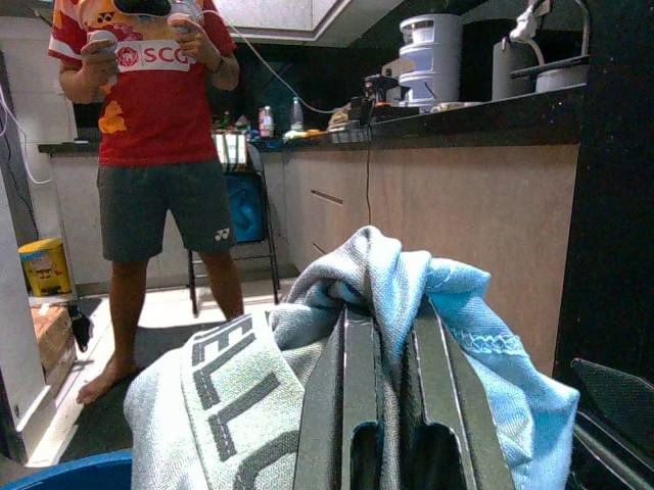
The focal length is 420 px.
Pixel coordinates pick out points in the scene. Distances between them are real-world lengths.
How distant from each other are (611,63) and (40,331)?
1.469 m

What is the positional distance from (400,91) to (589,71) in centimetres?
124.9

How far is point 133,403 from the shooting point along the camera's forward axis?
0.136 meters

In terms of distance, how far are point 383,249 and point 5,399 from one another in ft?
3.952

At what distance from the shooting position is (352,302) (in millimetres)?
100

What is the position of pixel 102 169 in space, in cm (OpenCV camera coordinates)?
(-65.0, -21.1, 117.8)

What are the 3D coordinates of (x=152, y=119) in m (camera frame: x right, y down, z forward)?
(-0.499, -0.348, 1.161)

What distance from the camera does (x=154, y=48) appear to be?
113.5 centimetres

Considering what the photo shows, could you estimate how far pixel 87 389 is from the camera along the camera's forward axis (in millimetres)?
1246

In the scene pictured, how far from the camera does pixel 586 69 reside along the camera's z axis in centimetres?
49.0

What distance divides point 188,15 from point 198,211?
52.1 cm

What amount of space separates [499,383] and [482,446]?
40 mm

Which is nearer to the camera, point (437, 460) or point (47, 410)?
point (437, 460)

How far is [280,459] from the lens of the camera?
0.101 metres

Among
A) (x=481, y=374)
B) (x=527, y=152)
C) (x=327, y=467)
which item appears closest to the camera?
(x=327, y=467)

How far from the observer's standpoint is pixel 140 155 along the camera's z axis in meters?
1.167

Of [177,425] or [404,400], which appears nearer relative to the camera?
[404,400]

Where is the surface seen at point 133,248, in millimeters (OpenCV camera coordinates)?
(-573, 13, 1204)

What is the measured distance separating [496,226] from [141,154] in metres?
0.968

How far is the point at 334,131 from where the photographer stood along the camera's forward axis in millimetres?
1372

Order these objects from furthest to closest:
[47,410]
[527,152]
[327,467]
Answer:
[47,410] > [527,152] > [327,467]

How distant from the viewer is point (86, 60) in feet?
3.350
